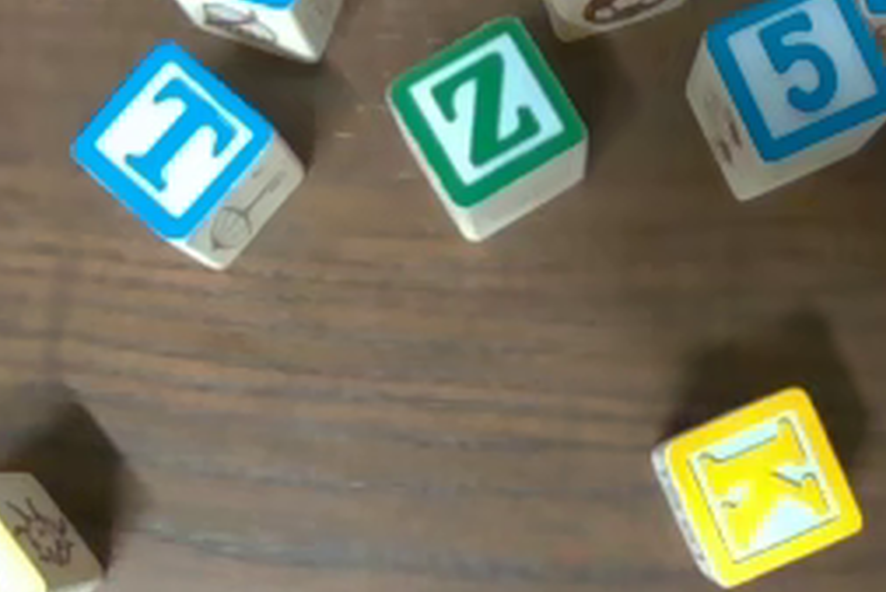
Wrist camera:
1. Can I get the width of the yellow block at (744, 467)?
It measures about 3 cm.
